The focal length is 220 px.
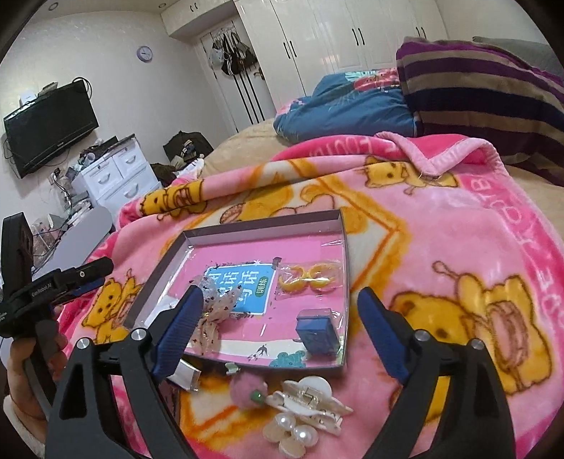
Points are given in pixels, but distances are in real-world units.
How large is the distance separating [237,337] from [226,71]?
135.10 inches

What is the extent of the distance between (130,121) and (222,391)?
7.432 ft

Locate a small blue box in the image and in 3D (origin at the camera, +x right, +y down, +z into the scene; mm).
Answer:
(314, 329), at (28, 86, 175)

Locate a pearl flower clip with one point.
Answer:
[291,431]

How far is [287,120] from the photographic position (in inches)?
29.30

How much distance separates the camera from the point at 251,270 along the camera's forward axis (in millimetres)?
317

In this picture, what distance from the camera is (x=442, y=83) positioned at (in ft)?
1.070

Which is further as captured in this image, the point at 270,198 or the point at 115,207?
the point at 115,207

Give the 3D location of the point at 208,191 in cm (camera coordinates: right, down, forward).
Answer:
(-17.8, -9.3, 50.8)

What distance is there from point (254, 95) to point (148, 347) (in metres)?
3.406

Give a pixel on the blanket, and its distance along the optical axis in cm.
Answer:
[461,247], 22.3 cm

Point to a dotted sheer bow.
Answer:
(219, 311)

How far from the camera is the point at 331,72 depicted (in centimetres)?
198.4

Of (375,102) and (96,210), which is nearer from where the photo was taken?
(375,102)

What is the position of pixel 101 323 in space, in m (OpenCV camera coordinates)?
(-0.364, 0.189, 0.300)

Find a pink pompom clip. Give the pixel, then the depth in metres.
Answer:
(246, 390), 0.154 metres

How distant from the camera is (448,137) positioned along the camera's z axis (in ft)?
1.185

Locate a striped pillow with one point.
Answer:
[479, 88]

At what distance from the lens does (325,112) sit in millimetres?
582

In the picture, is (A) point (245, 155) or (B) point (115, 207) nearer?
(A) point (245, 155)

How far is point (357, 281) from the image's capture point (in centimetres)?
25.8

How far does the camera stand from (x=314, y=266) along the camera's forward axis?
0.902 ft

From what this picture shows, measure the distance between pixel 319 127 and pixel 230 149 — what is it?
639mm
